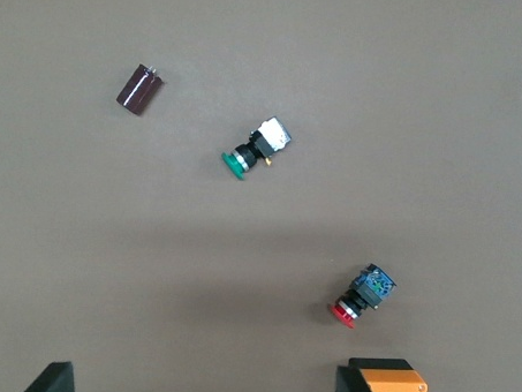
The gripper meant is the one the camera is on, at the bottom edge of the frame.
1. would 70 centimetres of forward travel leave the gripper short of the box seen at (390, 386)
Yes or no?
no
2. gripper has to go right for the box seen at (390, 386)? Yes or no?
yes
